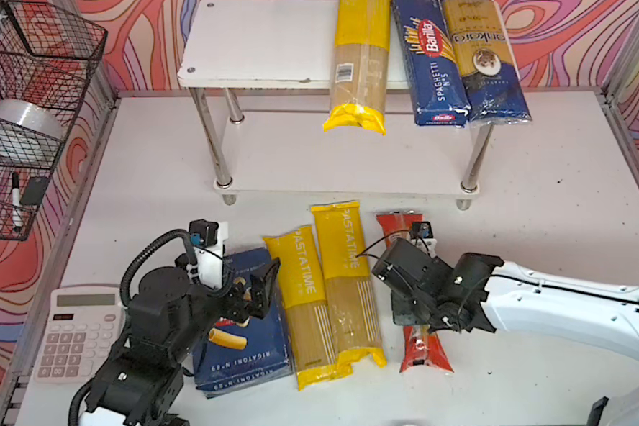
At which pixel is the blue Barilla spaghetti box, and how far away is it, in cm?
(440, 98), 69.0 cm
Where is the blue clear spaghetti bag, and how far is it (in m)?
(495, 95), 0.706 m
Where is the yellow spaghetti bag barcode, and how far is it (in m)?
(359, 92), 0.709 m
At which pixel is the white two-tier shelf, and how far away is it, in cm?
(265, 134), 110.8 cm
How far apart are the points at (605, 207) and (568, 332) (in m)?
0.602
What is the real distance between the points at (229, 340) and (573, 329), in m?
0.504
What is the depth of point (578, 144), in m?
1.153
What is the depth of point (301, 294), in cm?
89.9
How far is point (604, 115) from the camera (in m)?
1.218
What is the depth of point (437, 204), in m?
1.046
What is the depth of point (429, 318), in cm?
67.2
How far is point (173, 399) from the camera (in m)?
0.599
